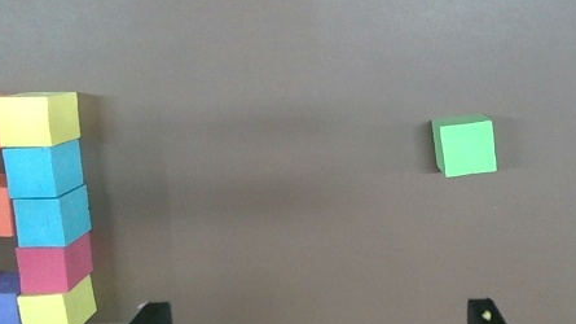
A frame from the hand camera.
### In the direction the gripper is pointing, how far off is the green cube at (465, 144)? Reply in plain English.
Depth-wise, along the approach, the green cube at (465, 144) lies in front of the fingers by 15.8 inches.

### How far across, left or right, is the green cube at (465, 144) from the jaws? Reply in plain English.
The lateral offset of the green cube at (465, 144) from the gripper fingertips is 5.5 inches right.

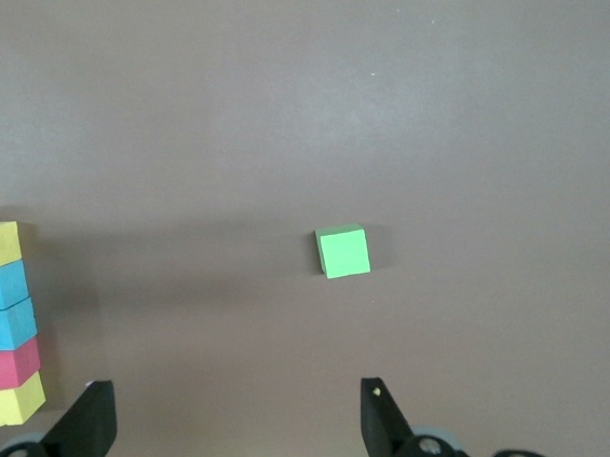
### In the direction the gripper is pointing, how far off is the green cube at (342, 246)? Reply in plain English.
Depth-wise, along the approach, the green cube at (342, 246) lies in front of the fingers by 15.4 inches.

### How far across, left or right, is the green cube at (342, 246) from the jaws? Reply in plain English.
The lateral offset of the green cube at (342, 246) from the gripper fingertips is 4.5 inches right.

